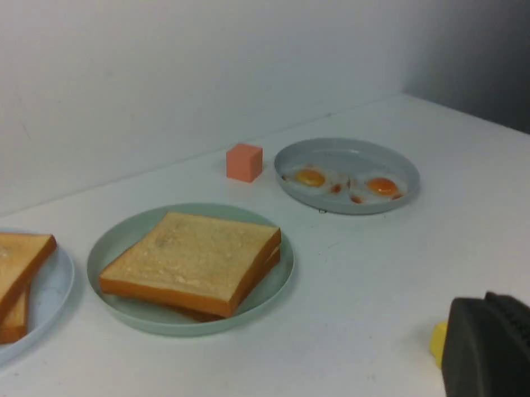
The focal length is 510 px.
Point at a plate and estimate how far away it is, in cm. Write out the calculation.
Position in the image: (353, 157)
Edge pixels: (275, 170), (419, 183)
Size in pixels = sqrt((419 - 275)^2 + (183 - 170)^2) = 145 px
Actual size ≈ 18.3 cm
Distance = focal length * actual size / size in pixels = 510 * 18.3 / 145 = 64.4 cm
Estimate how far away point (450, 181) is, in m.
0.669
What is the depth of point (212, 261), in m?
0.421
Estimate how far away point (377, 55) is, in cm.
87.1
